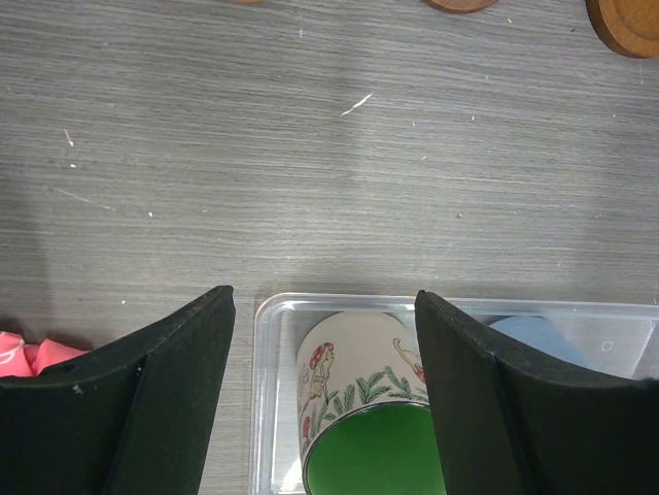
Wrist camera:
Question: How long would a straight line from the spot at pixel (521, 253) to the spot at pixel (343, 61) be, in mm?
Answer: 203 millimetres

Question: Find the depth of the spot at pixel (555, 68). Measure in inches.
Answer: 10.9 inches

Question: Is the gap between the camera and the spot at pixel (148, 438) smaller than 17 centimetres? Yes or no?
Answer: Yes

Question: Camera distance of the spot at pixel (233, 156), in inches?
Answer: 10.7 inches

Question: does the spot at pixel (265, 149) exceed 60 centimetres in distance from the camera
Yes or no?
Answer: No

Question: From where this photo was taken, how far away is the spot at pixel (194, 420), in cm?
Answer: 10.6 centimetres

